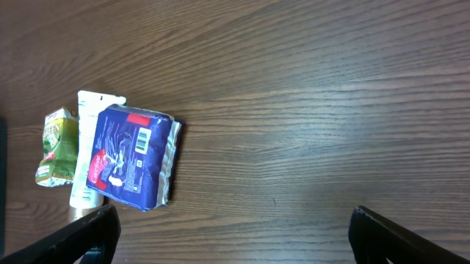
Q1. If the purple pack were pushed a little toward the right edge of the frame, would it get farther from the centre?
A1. No.

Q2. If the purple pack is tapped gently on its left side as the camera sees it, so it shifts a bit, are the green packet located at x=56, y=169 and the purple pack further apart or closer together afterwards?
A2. Further apart.

